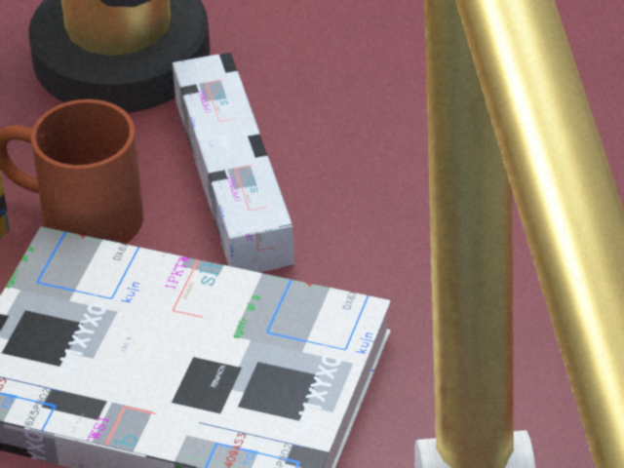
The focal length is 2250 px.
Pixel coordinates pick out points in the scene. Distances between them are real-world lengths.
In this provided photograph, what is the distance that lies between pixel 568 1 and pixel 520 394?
39.9 centimetres

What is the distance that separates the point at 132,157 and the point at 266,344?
0.17 m

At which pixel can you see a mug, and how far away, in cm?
(82,189), 147.8 cm

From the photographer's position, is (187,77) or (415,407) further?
(187,77)

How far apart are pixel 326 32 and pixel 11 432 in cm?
45.0

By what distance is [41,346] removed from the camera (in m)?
1.42

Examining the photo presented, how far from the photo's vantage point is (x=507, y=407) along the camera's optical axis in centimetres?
119.9

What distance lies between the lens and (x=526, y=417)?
55.38 inches

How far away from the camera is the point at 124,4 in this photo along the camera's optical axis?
156.0 centimetres

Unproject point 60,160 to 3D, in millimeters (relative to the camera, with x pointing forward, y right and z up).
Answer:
(1537, -171, 50)

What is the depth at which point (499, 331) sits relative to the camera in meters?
1.17

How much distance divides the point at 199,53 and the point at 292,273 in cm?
21.3

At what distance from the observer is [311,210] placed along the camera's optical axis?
1546 mm

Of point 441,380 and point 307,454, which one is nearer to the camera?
point 441,380

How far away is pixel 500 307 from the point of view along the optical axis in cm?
116.5

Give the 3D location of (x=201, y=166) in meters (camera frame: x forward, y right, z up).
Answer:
(1.552, -0.076, 0.047)

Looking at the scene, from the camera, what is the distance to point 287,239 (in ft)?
4.88

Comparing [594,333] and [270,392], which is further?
[270,392]
